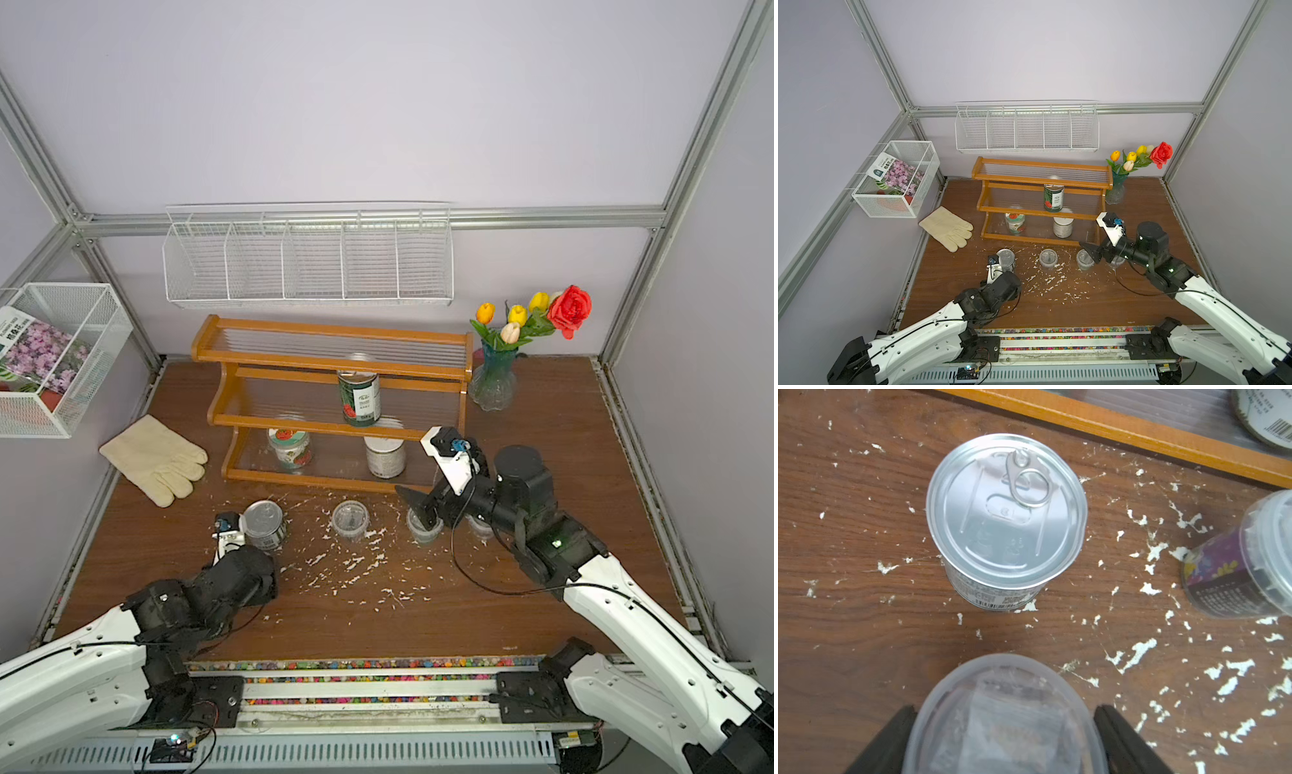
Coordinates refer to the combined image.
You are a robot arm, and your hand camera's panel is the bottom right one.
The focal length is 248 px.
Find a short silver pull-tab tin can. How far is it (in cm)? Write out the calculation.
Location: (1005, 513)
Opposite edges: (948, 455), (1055, 577)
Apparent span = √((1055 − 948)² + (577 − 455)²) = 162 px
Actual span ≈ 7.3 cm
Distance from the camera = focal length × actual span ÷ apparent span = 248 × 7.3 ÷ 162 = 11.2 cm
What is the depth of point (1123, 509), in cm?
19.5
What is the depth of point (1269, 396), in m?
0.189
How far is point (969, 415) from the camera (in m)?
0.202
